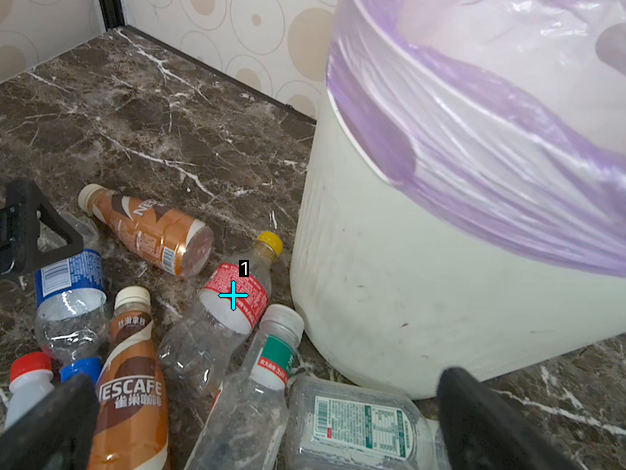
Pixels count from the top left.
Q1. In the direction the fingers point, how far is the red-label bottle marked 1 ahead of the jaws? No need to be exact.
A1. Counting only the direction the gripper points, the red-label bottle marked 1 is ahead of the jaw tips by 18 centimetres.

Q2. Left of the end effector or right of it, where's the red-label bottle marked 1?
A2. With respect to the fingers, the red-label bottle marked 1 is located on the left.

